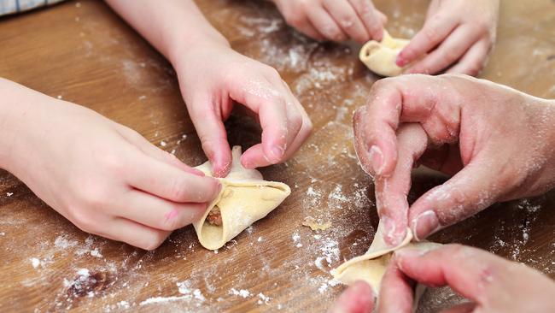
narrower than 3.3 cm, the uncooked dumpling at pixel x=237, y=203? Reply YES or NO. Answer: NO
Does the dough at pixel x=377, y=262 measure less than 10 cm from side to side? Reply YES or NO. Answer: YES
